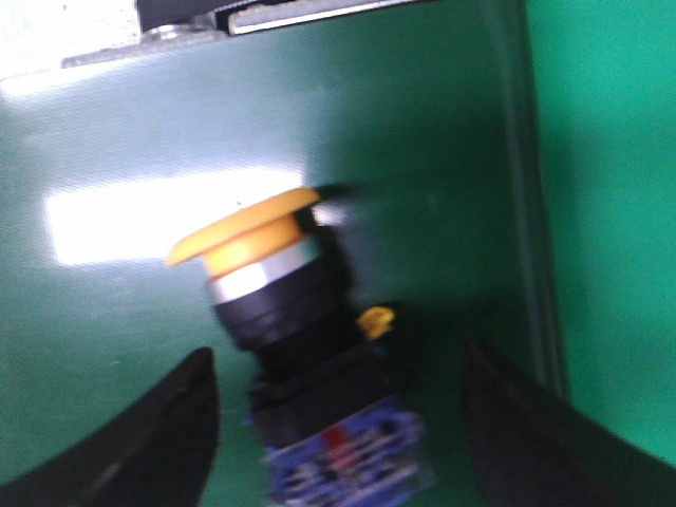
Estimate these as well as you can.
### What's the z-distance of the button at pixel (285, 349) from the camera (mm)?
Around 129 millimetres.

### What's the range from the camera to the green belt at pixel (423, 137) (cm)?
Its depth is about 14.6 centimetres.

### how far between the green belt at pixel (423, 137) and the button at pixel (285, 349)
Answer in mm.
Close to 69 millimetres.

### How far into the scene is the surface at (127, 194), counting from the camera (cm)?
15.3 centimetres from the camera.

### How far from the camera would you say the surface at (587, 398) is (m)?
Close to 0.213 metres.

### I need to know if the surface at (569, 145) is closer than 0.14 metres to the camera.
No

